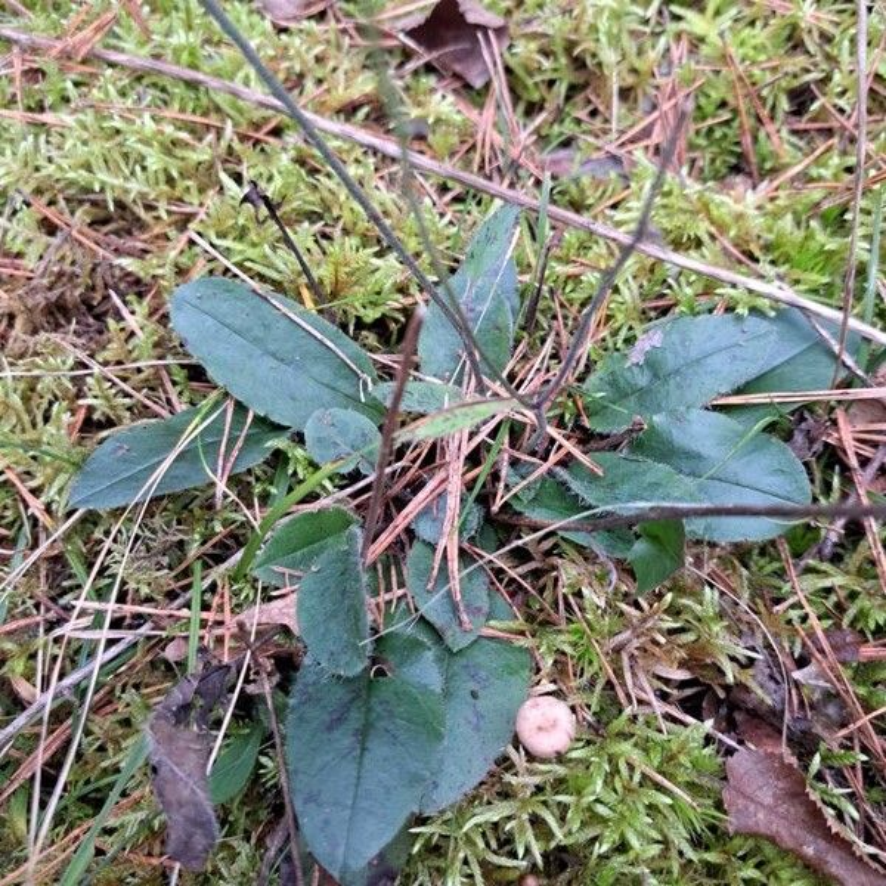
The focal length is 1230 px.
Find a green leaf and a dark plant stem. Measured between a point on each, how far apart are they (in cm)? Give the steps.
Green leaf: at (358, 761), depth ~ 28.0 cm
Dark plant stem: at (613, 273), depth ~ 26.3 cm
Offset across the image ~ 12.2 cm
Depth offset = 28.0 - 26.3 = 1.7 cm
Total distance = sqrt(offset across the image**2 + depth offset**2) = sqrt(12.2**2 + 1.7**2) = 12.3 cm
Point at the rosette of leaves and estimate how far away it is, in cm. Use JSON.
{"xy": [437, 650], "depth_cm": 29.9}
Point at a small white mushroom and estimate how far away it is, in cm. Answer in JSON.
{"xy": [545, 725], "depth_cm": 29.2}
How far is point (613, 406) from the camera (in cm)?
32.1
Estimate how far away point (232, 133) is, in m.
0.36
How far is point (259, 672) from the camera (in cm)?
29.9
